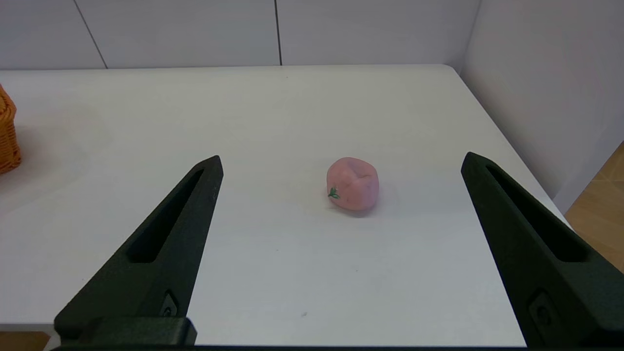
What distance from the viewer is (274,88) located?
58.6cm

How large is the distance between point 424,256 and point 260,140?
0.910 ft

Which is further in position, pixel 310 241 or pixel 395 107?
pixel 395 107

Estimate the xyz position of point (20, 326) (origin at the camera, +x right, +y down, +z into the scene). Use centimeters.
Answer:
(-26.4, 14.1, 29.7)

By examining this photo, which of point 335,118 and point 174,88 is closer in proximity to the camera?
point 335,118

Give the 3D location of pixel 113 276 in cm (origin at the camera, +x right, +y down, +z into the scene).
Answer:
(-4.0, 2.1, 7.2)

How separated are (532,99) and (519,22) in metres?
0.13

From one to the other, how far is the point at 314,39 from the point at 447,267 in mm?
487

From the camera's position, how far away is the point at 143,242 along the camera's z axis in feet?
0.28

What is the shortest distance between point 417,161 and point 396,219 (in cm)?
11.6

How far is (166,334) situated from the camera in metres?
0.06

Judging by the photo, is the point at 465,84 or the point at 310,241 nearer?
the point at 310,241

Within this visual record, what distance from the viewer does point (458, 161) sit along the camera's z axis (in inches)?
17.15

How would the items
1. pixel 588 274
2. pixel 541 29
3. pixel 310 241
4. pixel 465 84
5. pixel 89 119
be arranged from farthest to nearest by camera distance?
1. pixel 465 84
2. pixel 89 119
3. pixel 541 29
4. pixel 310 241
5. pixel 588 274

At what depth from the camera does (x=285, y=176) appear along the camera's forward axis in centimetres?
42.1

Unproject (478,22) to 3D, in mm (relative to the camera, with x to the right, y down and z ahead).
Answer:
(369, -312, 567)

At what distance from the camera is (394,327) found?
0.28m

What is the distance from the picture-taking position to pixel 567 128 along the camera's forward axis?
0.39 meters

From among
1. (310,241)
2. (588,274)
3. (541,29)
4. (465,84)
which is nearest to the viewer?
(588,274)

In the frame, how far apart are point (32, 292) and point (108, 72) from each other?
0.51 metres

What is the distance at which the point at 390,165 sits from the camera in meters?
0.43

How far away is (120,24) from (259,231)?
21.17 inches

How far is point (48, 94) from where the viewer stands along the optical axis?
602mm
